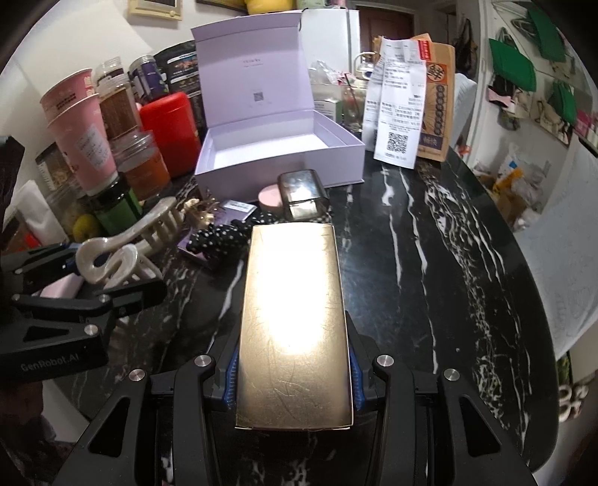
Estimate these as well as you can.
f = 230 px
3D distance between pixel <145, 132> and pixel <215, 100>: 16.7 centimeters
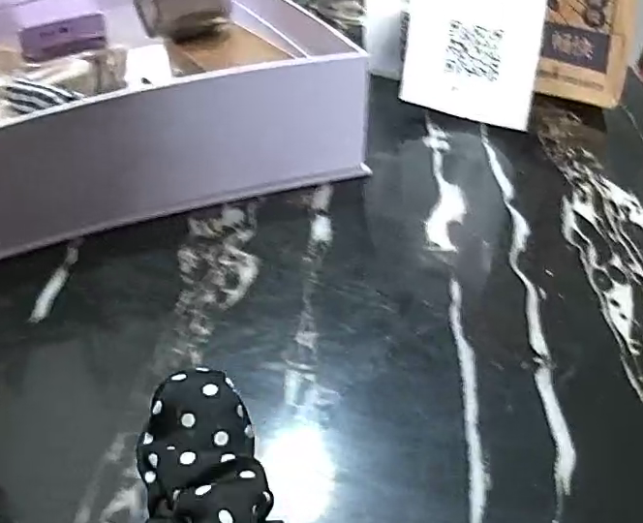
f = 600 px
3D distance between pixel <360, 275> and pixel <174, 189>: 8.4 centimeters
